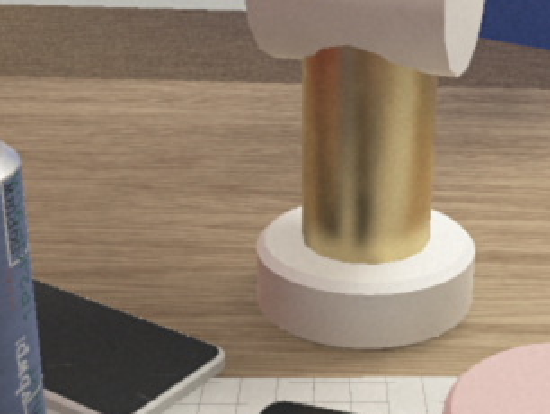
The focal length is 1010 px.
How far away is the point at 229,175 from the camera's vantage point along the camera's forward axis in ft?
2.207

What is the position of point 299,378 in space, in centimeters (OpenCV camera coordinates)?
(1.1, 7.4, 44.4)

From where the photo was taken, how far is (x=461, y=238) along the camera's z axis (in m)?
0.492

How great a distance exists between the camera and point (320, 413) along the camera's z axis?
0.406 meters

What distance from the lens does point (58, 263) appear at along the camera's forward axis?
55.6 cm

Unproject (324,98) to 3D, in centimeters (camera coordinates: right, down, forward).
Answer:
(2.2, -4.8, 44.7)

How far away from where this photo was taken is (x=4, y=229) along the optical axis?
12.31 inches

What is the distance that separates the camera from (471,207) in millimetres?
617

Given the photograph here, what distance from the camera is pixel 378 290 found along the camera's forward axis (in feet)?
1.476

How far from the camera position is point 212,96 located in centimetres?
84.0

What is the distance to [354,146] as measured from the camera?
44.7 cm

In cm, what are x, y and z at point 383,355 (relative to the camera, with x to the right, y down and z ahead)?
(4.9, 6.7, 46.1)
